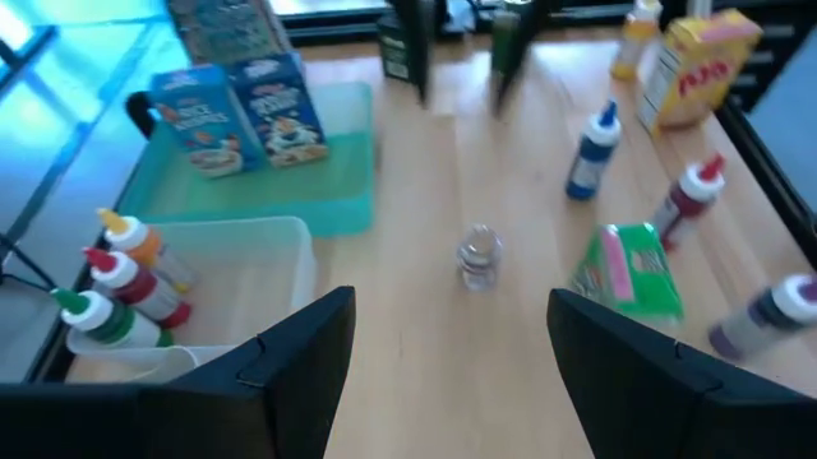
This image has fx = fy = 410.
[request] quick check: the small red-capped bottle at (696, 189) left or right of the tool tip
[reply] right
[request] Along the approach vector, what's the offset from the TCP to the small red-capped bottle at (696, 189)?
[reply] 0.239 m
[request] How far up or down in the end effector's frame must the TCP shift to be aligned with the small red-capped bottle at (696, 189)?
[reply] 0.027 m down
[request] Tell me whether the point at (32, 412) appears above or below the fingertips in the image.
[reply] below
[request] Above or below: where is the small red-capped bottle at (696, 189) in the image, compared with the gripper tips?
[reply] above
